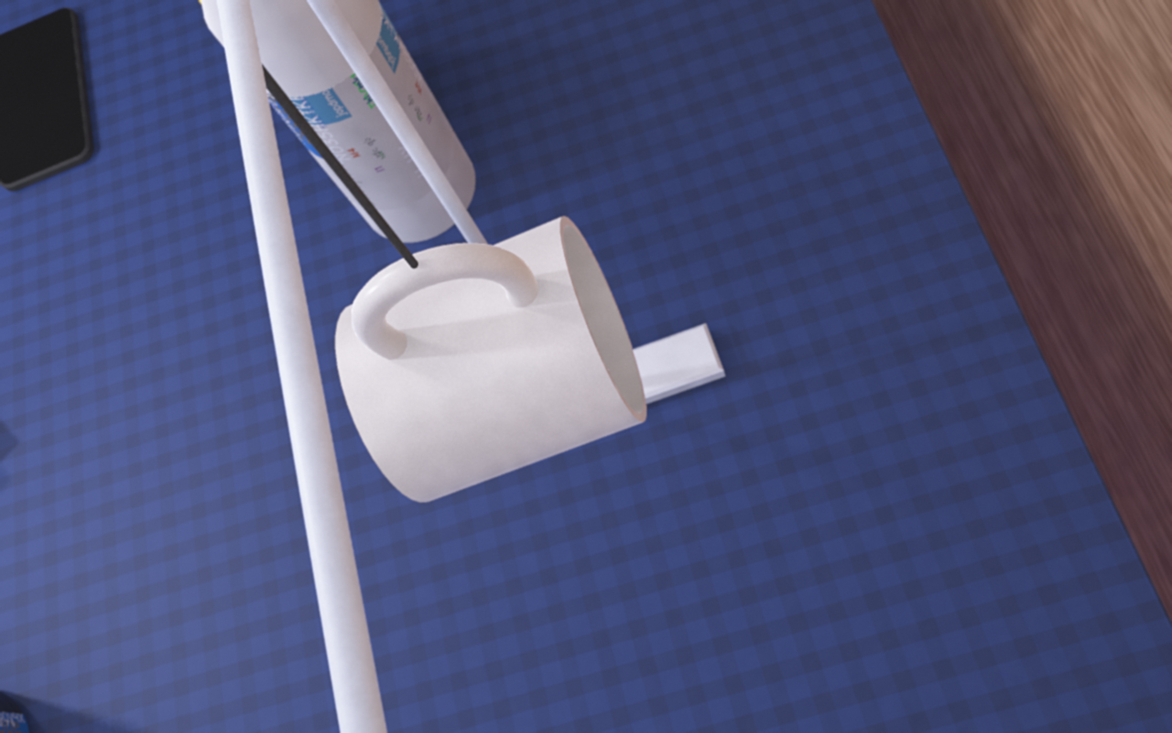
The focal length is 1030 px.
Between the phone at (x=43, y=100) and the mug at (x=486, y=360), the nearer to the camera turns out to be the mug.
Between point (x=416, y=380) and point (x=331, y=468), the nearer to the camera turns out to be point (x=331, y=468).
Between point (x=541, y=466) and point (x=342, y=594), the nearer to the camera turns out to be point (x=342, y=594).
